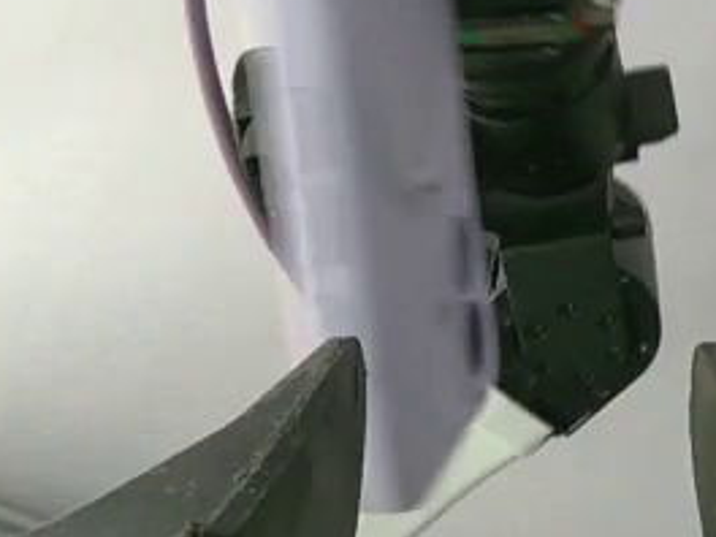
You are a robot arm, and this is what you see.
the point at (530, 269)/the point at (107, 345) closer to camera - The point at (530, 269)
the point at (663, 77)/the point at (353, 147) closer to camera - The point at (353, 147)
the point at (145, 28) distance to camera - 71.9 centimeters
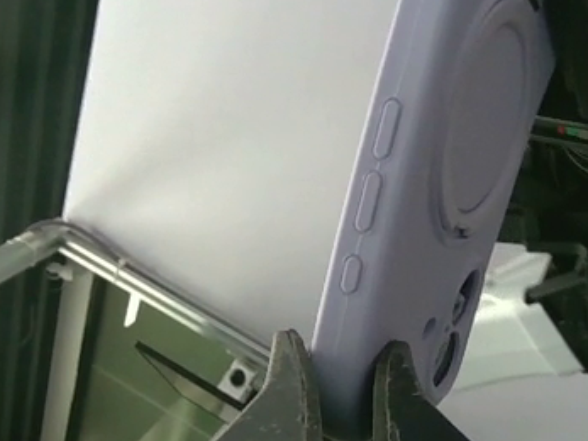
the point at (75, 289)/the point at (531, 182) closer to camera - The point at (531, 182)
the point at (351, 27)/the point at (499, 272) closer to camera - The point at (499, 272)
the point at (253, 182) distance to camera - 84.9 centimeters
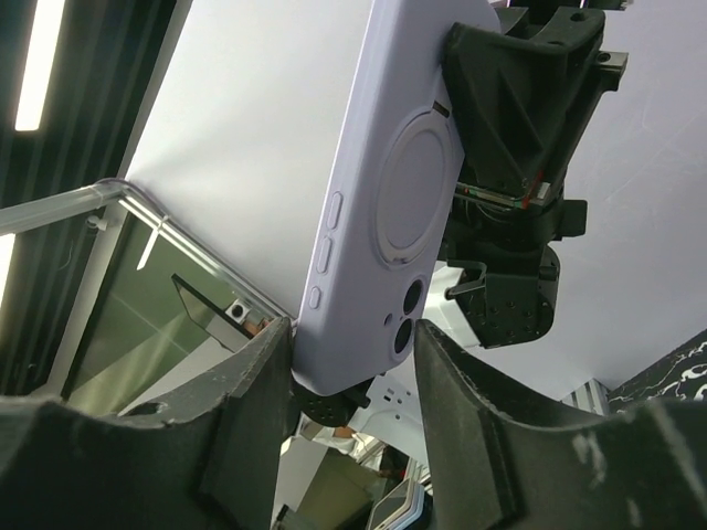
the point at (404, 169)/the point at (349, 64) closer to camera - The point at (404, 169)
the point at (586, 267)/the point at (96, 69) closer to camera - The point at (586, 267)
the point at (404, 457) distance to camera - 148.4 centimeters
